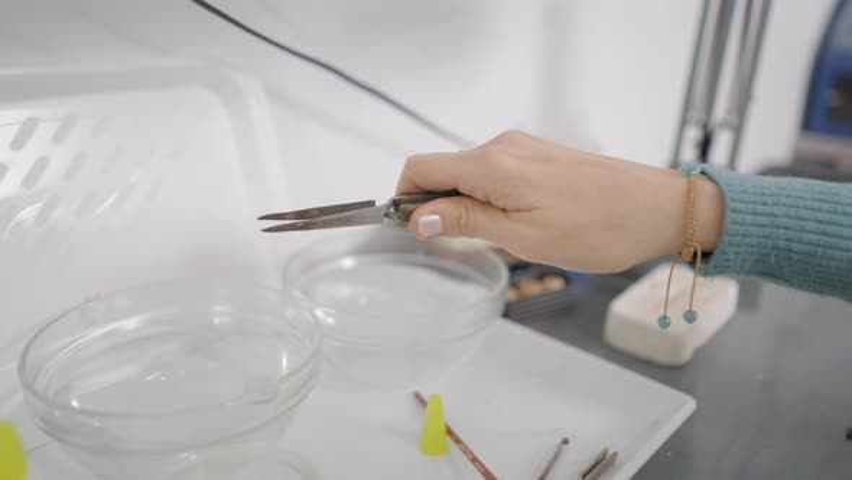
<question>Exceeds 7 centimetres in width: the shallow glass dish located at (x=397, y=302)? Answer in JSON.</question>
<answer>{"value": true}</answer>
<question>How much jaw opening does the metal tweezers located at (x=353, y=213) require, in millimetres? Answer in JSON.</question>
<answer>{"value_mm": 11}</answer>
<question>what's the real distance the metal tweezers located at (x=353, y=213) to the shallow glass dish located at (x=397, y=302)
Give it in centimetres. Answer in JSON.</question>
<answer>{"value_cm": 11.8}</answer>
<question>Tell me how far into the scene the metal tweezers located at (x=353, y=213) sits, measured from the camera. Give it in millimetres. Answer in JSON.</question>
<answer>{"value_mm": 393}</answer>
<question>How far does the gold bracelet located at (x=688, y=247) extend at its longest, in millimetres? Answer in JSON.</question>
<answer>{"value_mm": 79}</answer>
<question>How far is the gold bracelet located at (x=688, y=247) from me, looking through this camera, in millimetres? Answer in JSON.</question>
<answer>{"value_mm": 410}</answer>
